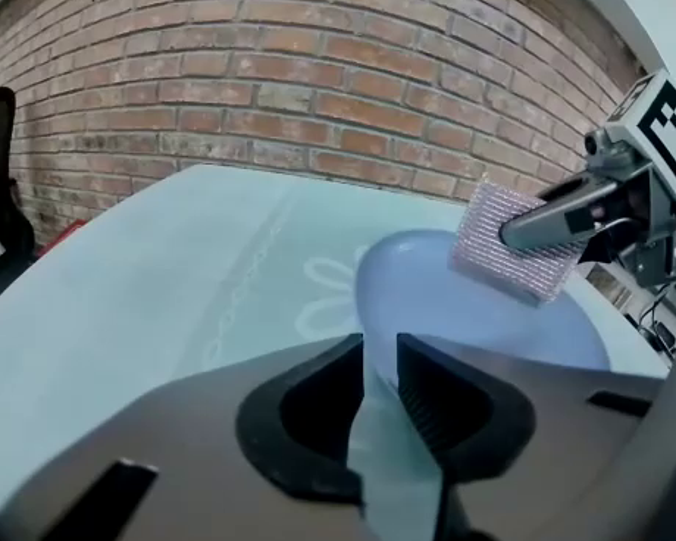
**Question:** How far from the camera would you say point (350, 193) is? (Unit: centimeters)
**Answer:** 40.7 centimeters

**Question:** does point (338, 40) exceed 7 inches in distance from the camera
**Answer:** yes

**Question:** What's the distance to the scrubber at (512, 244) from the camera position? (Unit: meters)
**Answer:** 0.149 meters

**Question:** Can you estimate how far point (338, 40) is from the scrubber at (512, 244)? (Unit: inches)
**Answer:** 17.7 inches

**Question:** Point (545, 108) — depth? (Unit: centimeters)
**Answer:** 30.1 centimeters

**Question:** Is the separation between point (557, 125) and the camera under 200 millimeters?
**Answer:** no

